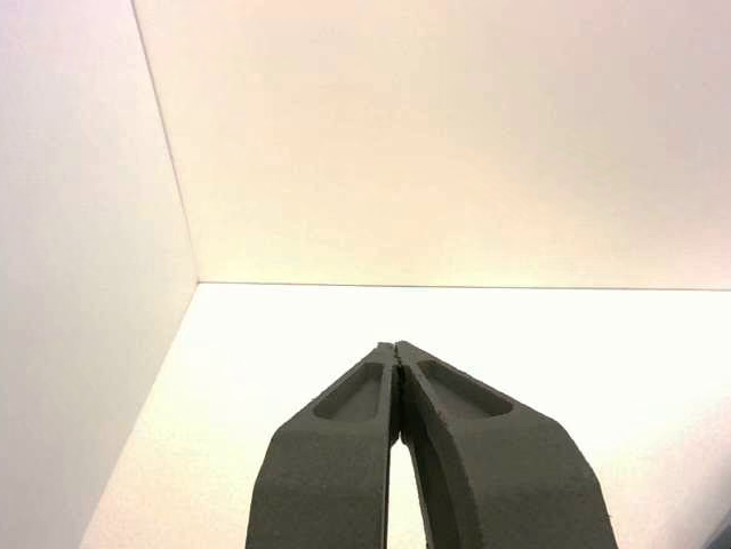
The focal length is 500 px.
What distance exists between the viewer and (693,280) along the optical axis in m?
0.616

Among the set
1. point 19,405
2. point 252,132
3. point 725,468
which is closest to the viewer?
point 19,405

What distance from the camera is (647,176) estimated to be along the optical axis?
1.770ft

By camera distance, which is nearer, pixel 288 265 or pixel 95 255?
pixel 95 255

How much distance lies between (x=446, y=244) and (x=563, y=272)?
0.507 feet

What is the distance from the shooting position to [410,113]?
0.518 m

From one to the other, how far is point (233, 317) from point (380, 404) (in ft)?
1.806

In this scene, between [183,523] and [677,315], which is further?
[677,315]

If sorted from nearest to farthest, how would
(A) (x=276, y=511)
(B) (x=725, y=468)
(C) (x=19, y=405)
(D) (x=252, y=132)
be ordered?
(A) (x=276, y=511)
(C) (x=19, y=405)
(B) (x=725, y=468)
(D) (x=252, y=132)

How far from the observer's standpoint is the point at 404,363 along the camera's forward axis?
0.122m

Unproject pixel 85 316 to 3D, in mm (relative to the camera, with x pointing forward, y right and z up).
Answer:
(424, -243, -36)

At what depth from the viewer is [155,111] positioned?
53.5 cm

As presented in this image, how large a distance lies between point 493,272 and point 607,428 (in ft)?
0.746

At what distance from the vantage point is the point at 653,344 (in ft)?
1.826

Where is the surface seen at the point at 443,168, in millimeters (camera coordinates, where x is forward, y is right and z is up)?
(552, 87, 118)

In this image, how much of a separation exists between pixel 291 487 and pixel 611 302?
62.9 centimetres

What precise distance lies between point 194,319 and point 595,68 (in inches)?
20.71

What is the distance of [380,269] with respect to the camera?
0.639 metres

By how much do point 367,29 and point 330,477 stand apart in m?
0.482

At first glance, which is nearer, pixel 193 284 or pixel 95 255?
pixel 95 255

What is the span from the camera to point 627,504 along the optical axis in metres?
0.412

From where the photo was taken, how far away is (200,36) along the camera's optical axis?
48.8 cm

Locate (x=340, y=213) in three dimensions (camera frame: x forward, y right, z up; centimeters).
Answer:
(59.4, -3.0, 7.3)
